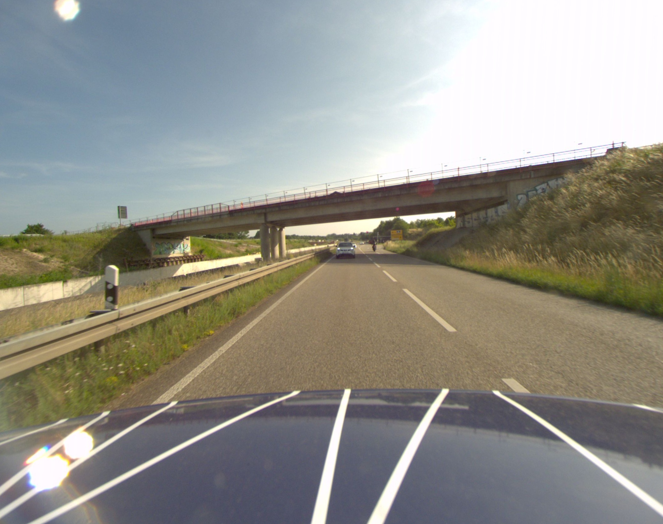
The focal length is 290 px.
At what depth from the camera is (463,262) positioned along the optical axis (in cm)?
1524

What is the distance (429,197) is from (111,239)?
59410mm

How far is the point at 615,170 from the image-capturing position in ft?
49.5

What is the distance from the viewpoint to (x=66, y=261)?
46.6 metres

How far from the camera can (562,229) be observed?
13.3 metres

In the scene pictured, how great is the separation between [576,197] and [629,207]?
4.76 metres

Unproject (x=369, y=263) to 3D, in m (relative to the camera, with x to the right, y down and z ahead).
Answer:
(2.72, 0.10, 20.46)

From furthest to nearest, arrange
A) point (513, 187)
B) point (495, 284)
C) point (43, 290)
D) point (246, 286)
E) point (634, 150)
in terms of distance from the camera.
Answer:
1. point (43, 290)
2. point (513, 187)
3. point (634, 150)
4. point (495, 284)
5. point (246, 286)

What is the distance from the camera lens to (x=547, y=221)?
53.2 feet

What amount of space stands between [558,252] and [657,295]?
751cm

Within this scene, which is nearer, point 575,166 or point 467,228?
point 575,166

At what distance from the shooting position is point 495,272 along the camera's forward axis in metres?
11.6

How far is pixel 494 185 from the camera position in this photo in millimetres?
25269

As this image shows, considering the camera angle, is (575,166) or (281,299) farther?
(575,166)

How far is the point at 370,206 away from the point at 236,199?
22279 millimetres

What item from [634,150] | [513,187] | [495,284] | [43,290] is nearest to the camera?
[495,284]

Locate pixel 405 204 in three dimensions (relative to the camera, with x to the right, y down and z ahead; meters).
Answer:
(7.97, -6.17, 30.14)

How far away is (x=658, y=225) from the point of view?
9602 mm

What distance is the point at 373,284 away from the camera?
1098 cm

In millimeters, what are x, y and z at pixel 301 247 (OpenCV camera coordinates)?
(-2389, -1273, 24199)

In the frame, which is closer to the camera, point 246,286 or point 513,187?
point 246,286

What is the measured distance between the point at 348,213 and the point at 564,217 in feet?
76.6

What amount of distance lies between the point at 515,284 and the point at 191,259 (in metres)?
72.3
